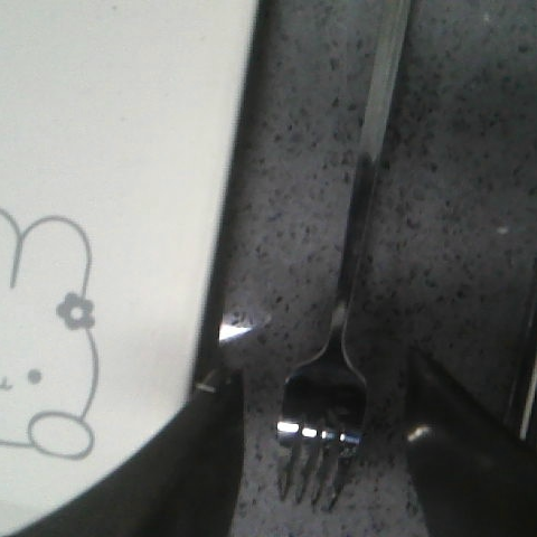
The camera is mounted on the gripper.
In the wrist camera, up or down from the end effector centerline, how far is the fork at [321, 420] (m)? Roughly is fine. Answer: 0.03 m down
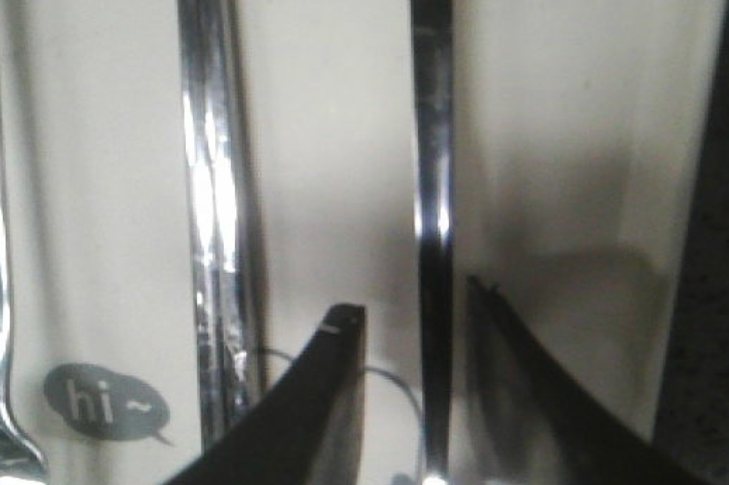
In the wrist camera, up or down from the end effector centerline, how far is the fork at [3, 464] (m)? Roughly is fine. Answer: 0.04 m down
